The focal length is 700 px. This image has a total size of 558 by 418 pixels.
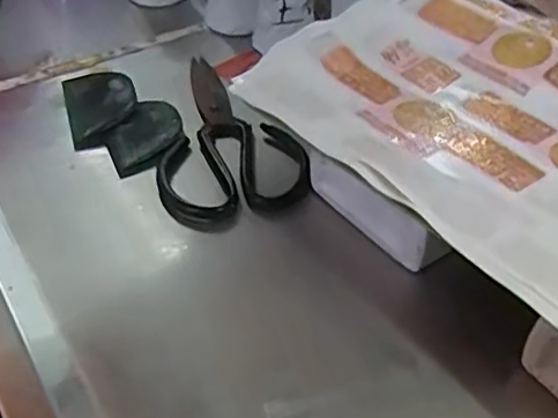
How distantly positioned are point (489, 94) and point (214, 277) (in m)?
0.226

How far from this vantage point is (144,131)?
1.705 ft

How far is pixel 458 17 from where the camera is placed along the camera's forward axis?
525mm

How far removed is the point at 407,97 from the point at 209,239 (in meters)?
0.167

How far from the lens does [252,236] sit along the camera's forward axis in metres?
0.465

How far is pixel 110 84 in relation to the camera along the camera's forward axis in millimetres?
559

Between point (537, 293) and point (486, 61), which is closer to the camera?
point (537, 293)

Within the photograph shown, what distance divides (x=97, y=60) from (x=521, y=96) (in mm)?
348

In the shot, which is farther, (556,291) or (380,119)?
(380,119)

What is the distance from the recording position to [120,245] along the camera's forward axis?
1.518 feet

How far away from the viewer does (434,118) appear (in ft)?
1.524

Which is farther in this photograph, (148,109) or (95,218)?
(148,109)

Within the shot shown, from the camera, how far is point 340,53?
498 millimetres

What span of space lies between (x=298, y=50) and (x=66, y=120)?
18.7cm

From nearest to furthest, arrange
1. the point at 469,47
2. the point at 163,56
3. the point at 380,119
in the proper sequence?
the point at 380,119 → the point at 469,47 → the point at 163,56

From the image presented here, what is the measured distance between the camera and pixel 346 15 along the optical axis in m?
0.529

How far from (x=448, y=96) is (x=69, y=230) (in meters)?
0.278

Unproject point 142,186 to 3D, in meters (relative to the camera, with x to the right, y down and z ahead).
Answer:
(-0.095, -0.016, 0.488)

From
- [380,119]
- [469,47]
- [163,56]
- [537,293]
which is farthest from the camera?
[163,56]

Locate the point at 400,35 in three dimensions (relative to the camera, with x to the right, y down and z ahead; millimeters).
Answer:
(90, -129, 518)

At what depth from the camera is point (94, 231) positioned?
0.474 metres

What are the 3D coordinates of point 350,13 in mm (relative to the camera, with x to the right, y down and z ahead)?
(55, -149, 531)

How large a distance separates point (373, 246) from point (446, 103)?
0.114 m
